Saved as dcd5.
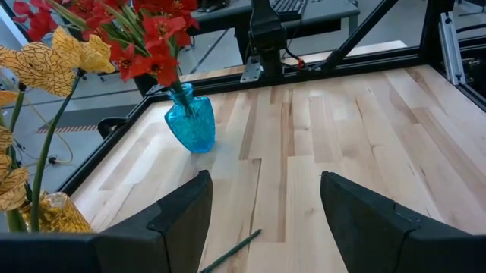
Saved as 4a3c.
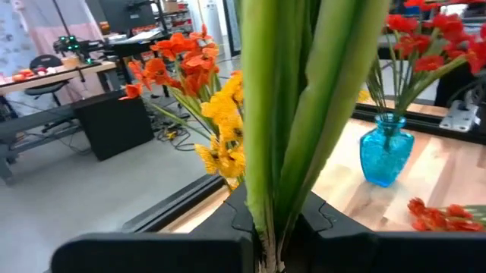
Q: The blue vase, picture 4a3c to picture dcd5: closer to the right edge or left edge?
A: left edge
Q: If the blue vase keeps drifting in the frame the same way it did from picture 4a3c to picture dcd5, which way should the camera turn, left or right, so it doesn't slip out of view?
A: left
